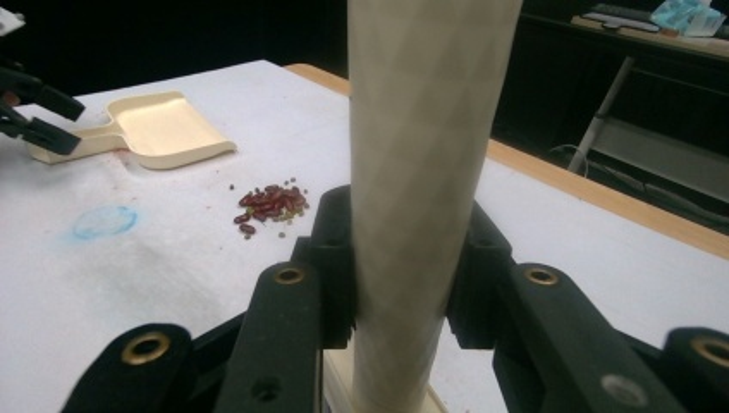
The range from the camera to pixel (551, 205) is 41.2 cm.
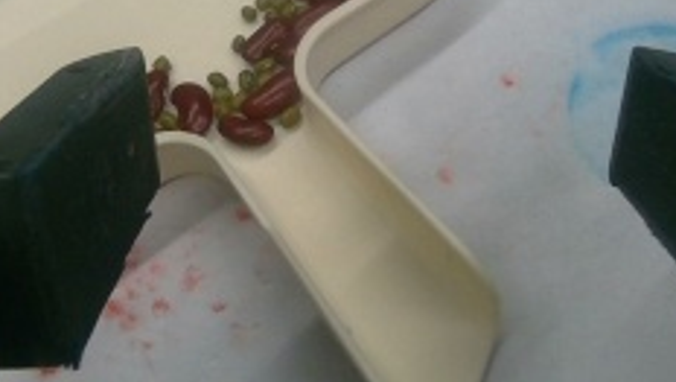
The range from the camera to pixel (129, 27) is 17.7 cm.
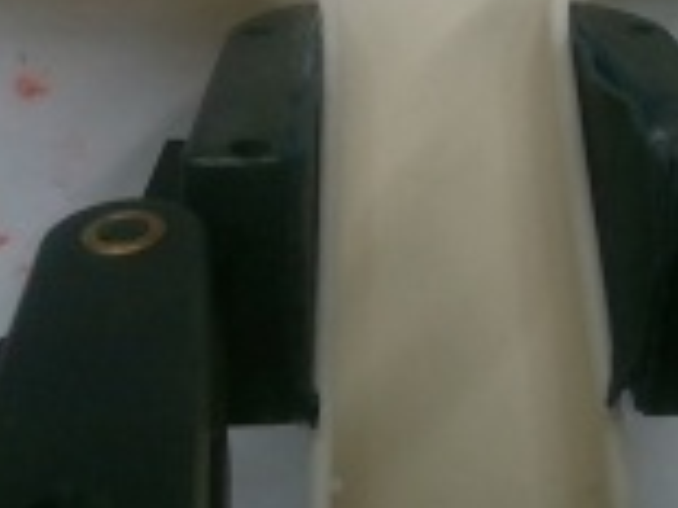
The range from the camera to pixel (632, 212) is 7.9 cm.
